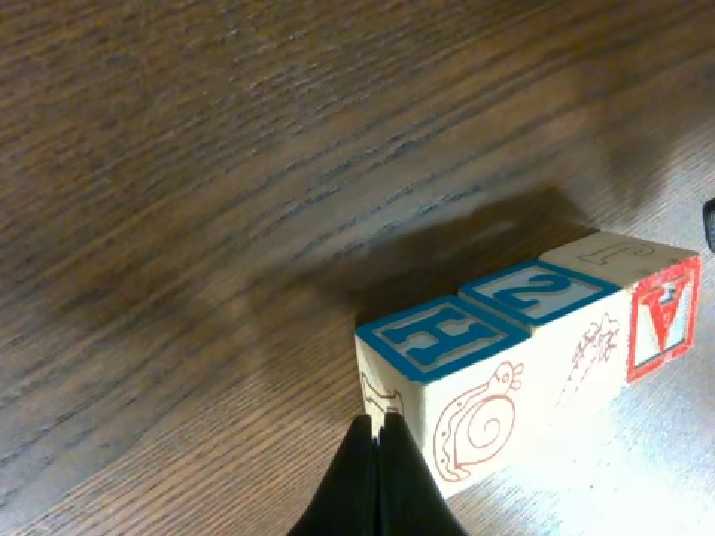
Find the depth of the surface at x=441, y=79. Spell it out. Eleven centimetres
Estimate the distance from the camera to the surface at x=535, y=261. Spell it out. Thirteen centimetres
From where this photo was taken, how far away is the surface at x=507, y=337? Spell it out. Ten centimetres
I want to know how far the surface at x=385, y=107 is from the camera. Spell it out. Eleven centimetres
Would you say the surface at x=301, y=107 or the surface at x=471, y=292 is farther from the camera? The surface at x=471, y=292
